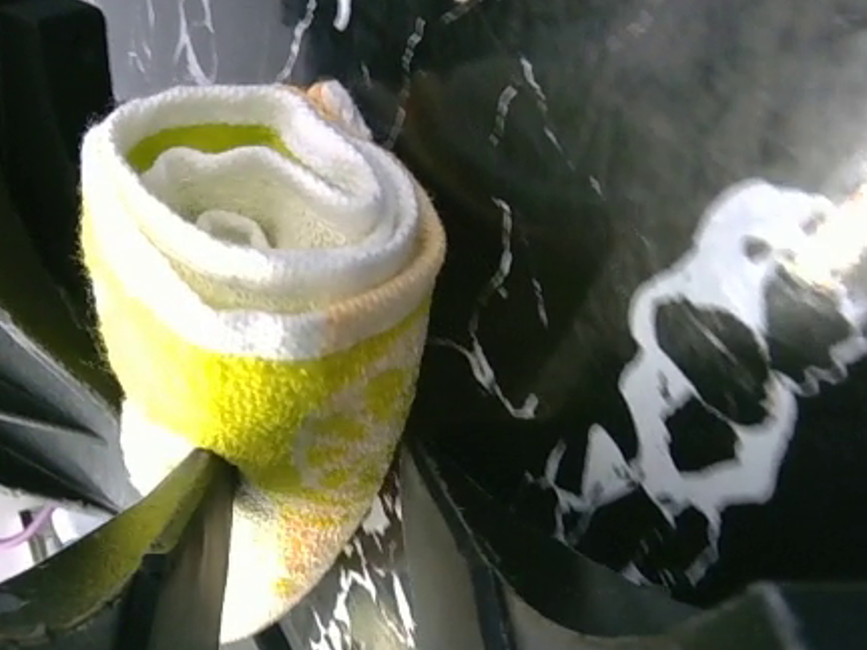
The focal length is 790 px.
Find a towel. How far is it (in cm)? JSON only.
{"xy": [229, 249], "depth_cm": 10.6}
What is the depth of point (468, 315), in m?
0.128
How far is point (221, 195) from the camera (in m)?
0.121
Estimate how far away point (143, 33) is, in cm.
23.7
